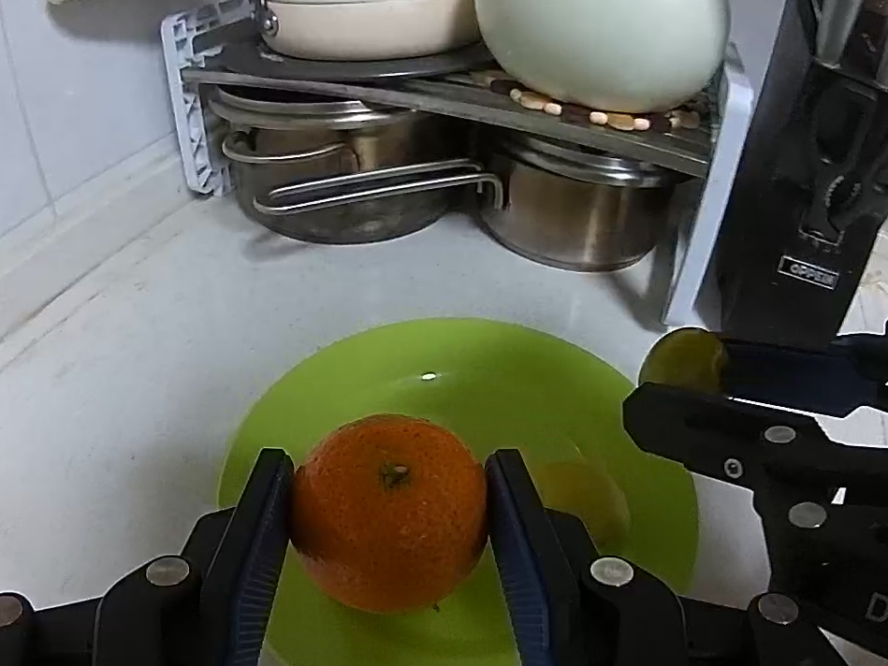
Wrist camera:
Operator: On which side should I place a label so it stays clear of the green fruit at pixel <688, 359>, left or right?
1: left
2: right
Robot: 1
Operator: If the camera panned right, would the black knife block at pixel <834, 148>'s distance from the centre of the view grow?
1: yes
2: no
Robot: 2
